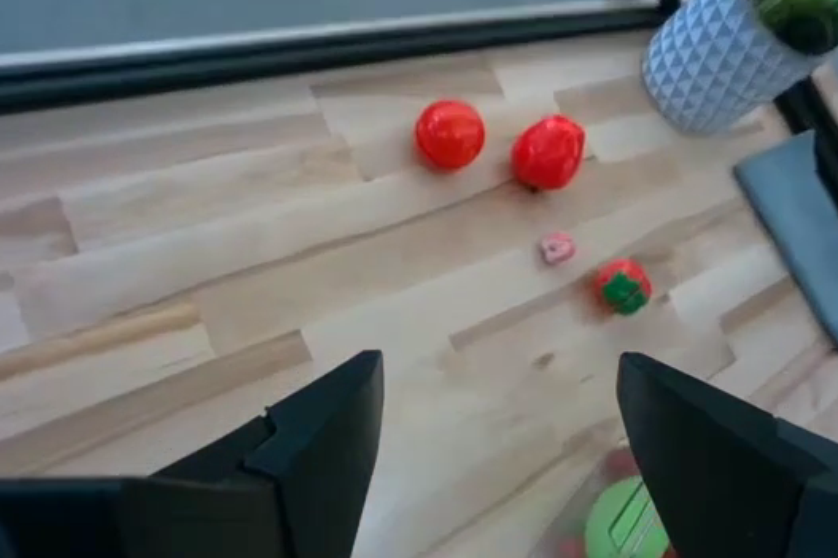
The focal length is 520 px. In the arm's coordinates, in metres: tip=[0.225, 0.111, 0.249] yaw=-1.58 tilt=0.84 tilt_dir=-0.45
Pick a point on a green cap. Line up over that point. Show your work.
Green cap: pixel (624, 525)
Where the gripper would land: (301, 451)
Offset right in the picture ≈ 0.201 m
Offset up in the picture ≈ -0.044 m
Picture right, in the arm's axes = (cos(yaw), sin(yaw)) = (cos(-1.58), sin(-1.58)) = (-0.009, -1.000)
Picture up, in the arm's axes = (-sin(yaw), cos(yaw)) = (1.000, -0.009)
Move = offset right × picture right + offset up × picture up = 0.201 × (-0.009, -1.000) + (-0.044) × (1.000, -0.009) = (-0.046, -0.201) m
New position = tip + move = (0.225, 0.111) + (-0.046, -0.201) = (0.179, -0.090) m
Length of the move = √((-0.046)² + (-0.201)²) = 0.206 m
Lined up already (within 0.02 m)? 0.206 ≥ 0.02, so no
